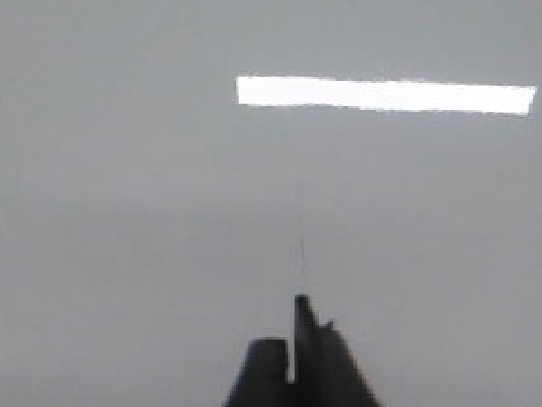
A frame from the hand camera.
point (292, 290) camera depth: 31.2 cm
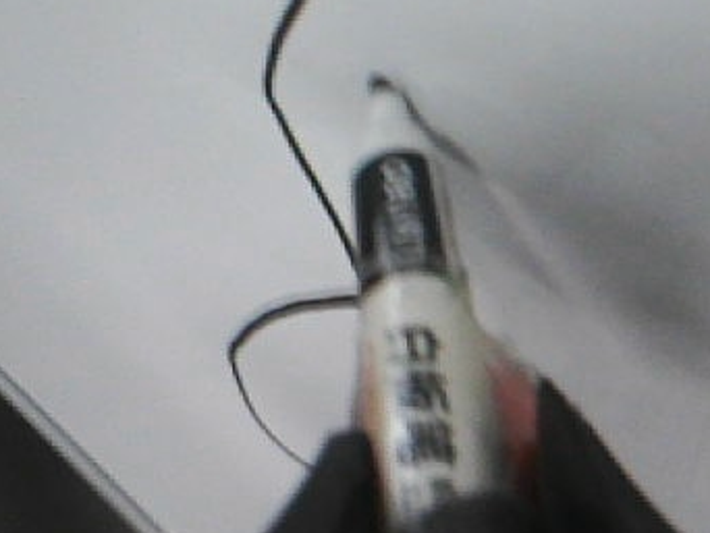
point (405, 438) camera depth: 11.1 cm
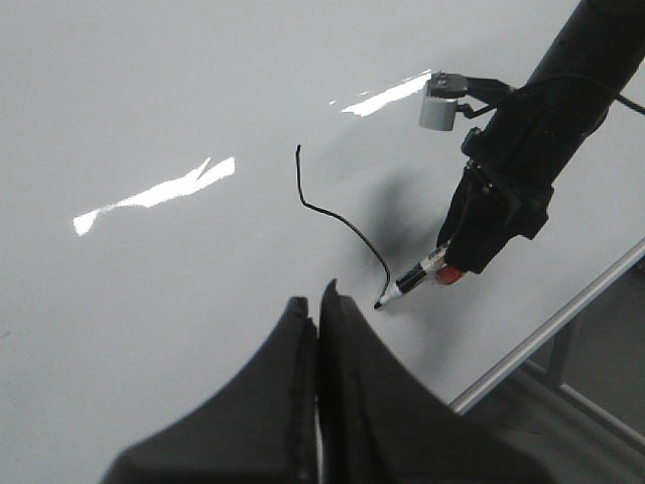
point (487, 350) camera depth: 48.8 cm
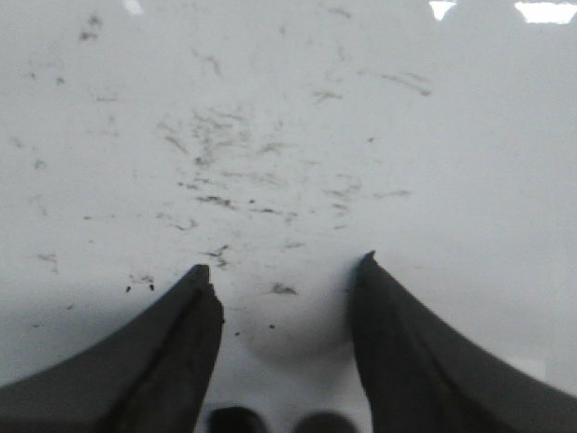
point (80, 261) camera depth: 13.3 cm
